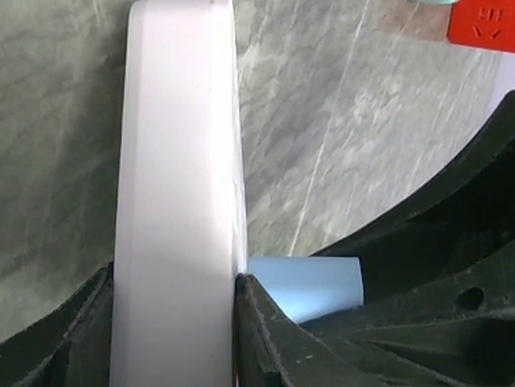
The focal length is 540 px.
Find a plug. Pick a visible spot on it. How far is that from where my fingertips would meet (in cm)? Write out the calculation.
Where the fingertips would meet: pixel (180, 283), depth ≈ 14.9 cm
Plug: pixel (306, 287), depth ≈ 19.7 cm
Forward = object depth - fingertip depth = 19.7 - 14.9 = 4.8 cm
Right of the fingertips ≈ 4.5 cm
Down from the fingertips ≈ 0.7 cm
Straight-line distance = √(forward² + right² + down²) = √(4.8² + 4.5² + 0.7²) = 6.6 cm
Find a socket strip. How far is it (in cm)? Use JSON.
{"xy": [176, 162], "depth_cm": 13.9}
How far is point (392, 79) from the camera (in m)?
0.38
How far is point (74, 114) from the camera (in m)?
0.17
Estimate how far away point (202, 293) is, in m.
0.13
